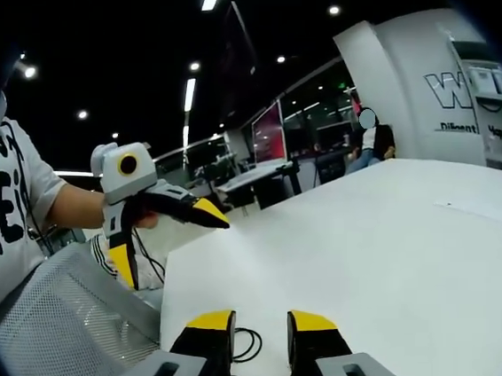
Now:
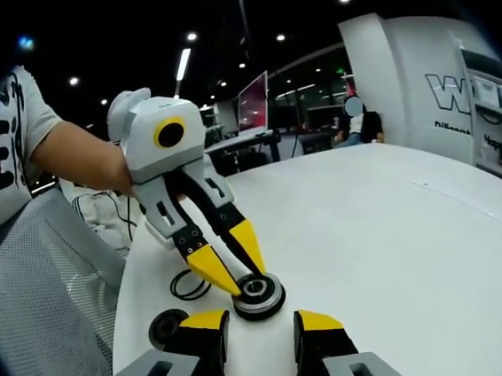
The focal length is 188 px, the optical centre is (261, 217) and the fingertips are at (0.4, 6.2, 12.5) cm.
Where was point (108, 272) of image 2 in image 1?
[138, 320]
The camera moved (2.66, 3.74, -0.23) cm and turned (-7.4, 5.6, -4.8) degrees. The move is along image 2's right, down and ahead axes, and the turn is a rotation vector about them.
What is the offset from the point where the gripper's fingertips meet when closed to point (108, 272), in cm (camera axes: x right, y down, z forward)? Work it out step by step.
In image 1: (138, 320)
Lens distortion: too large to triangulate
Depth by eye ≈ 20.5 cm
Right of the camera ≈ -23.0 cm
Down from the camera ≈ 8.3 cm
Offset = (right, down, depth) − fingertips = (-23.0, 8.3, 20.5) − (0.4, 6.2, 12.5) = (-23.4, 2.1, 8.0) cm
If I closed now, would that point be between the fingertips? no
